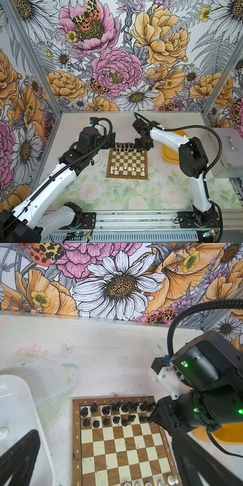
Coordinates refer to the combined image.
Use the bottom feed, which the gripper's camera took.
Of the spot at x=135, y=319 and the spot at x=149, y=360, nearest the camera position is the spot at x=149, y=360.
The estimated depth of the spot at x=68, y=467 from the camera is 28.1 centimeters.
Out of the spot at x=79, y=358 and the spot at x=199, y=325, the one further from the camera is the spot at x=199, y=325.
